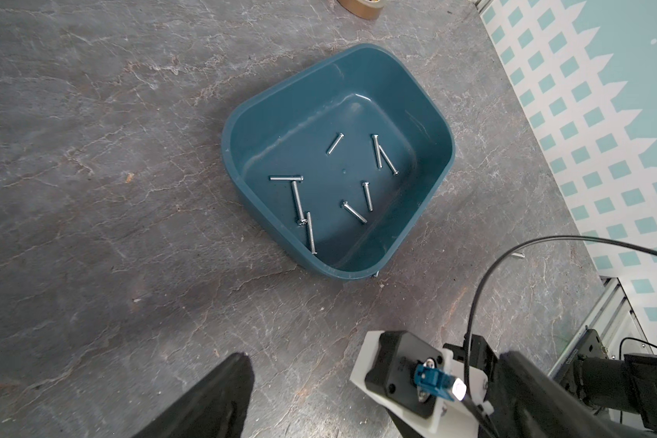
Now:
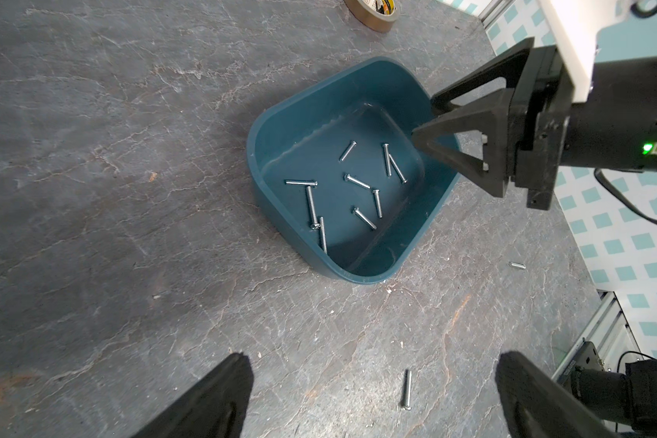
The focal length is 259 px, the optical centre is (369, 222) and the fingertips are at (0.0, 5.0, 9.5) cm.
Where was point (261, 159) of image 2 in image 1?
[241, 155]
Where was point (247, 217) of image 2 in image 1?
[230, 215]
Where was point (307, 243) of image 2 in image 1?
[290, 241]
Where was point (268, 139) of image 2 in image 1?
[246, 134]
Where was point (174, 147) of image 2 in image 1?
[151, 146]
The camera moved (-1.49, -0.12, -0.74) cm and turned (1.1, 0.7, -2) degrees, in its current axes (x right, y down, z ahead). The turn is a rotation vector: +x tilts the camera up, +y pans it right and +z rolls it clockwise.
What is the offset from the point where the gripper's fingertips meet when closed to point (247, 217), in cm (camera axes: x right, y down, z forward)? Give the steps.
Same point in image 1: (230, 215)
Lens distortion: small
Corrected for the turn = (230, 215) rotated by (-1.1, -0.7, 2) degrees = (226, 215)
Shift in x = 226 - 247 = -21 px
Pixels from centre = 226 - 369 = -143 px
Depth = (focal length * move right - pixels from centre * move ahead) / shift = (259 * (-1.49) - (-143) * (-0.74)) / (-21) = (-385.91 - 105.82) / (-21) = -491.73 / (-21) = 23.4 cm
Right of the camera = (x - centre x) * depth / focal length = (247 - 369) * 23.4 / 259 = -11.0 cm
Down from the camera = (y - centre y) * depth / focal length = (217 - 222) * 23.4 / 259 = -0.5 cm
Offset = (right, down, depth) - fingertips = (-11.0, -0.5, 23.4) - (0.0, 5.0, 9.5) = (-11.0, -5.5, 13.9) cm
Is that point where the fingertips would close? no
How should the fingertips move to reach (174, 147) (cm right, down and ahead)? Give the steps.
Same point in image 1: (151, 146)
Lens distortion: small
Corrected for the turn = (151, 146) rotated by (-1.1, -0.7, 2) degrees = (150, 143)
Shift in x = 150 - 174 = -24 px
Pixels from centre = 150 - 369 = -219 px
Depth = (focal length * move right - pixels from centre * move ahead) / shift = (259 * (-1.49) - (-219) * (-0.74)) / (-24) = (-385.91 - 162.06) / (-24) = -547.97 / (-24) = 22.8 cm
Right of the camera ~ -17.3 cm
Down from the camera ~ -6.2 cm
Offset = (right, down, depth) - fingertips = (-17.3, -6.2, 22.8) - (0.0, 5.0, 9.5) = (-17.3, -11.2, 13.3) cm
Is that point where the fingertips would close? no
